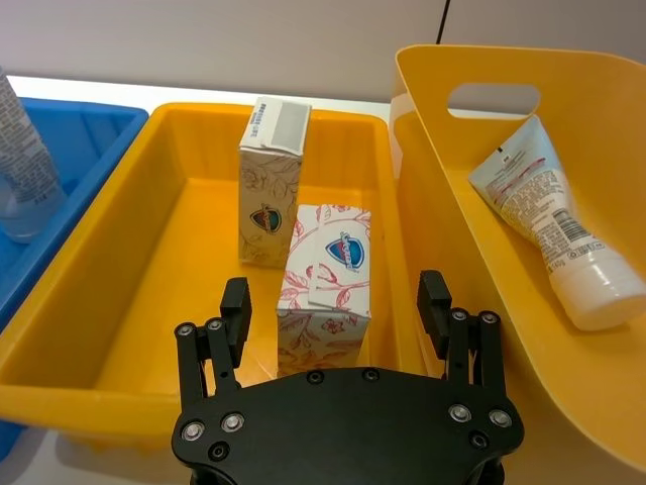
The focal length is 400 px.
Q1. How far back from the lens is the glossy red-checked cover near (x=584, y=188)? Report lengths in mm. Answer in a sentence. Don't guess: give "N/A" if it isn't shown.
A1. N/A

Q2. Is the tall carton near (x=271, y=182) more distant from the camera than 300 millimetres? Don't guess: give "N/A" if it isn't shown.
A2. No.

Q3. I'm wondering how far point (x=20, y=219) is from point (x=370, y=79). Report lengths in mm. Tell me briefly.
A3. Approximately 359 millimetres.

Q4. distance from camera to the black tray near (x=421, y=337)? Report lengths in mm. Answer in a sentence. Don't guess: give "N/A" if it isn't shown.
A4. N/A

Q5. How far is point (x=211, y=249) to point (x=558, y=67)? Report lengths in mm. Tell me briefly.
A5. Roughly 298 millimetres.

